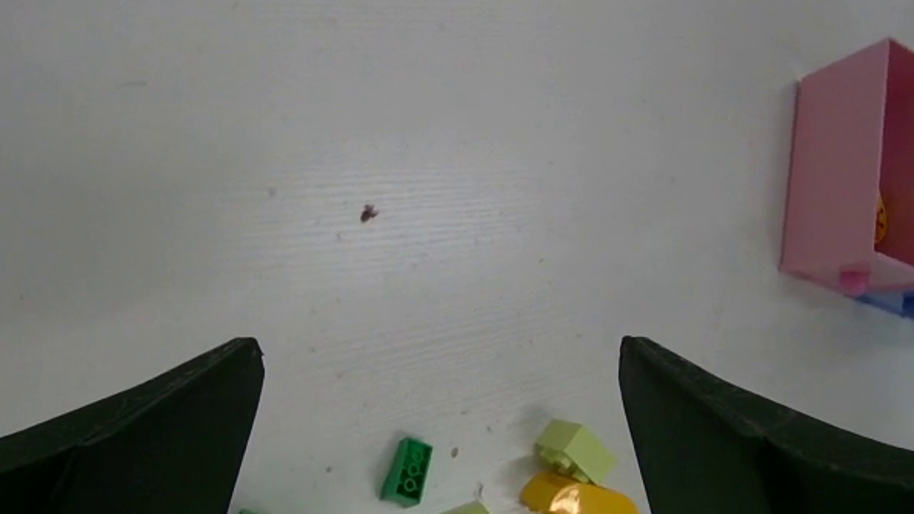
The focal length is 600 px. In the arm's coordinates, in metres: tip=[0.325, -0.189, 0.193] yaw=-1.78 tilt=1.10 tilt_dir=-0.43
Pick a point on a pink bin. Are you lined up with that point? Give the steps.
Pink bin: pixel (871, 117)
Where the gripper would land if it went straight down: (315, 368)
Error right in the picture ~ 0.363 m
Error up in the picture ~ 0.172 m
Picture right, in the arm's axes = (cos(yaw), sin(yaw)) = (cos(-1.78), sin(-1.78)) = (-0.208, -0.978)
Picture up, in the arm's axes = (-sin(yaw), cos(yaw)) = (0.978, -0.208)
Move = error right * picture right + error up * picture up = 0.363 * (-0.208, -0.978) + 0.172 * (0.978, -0.208) = (0.093, -0.391) m
Goal = tip + move = (0.325, -0.189) + (0.093, -0.391) = (0.418, -0.580) m
Length of the move = sqrt(0.093**2 + (-0.391)**2) = 0.402 m
Lined up (within 0.02 m)? 0.402 >= 0.02, so no
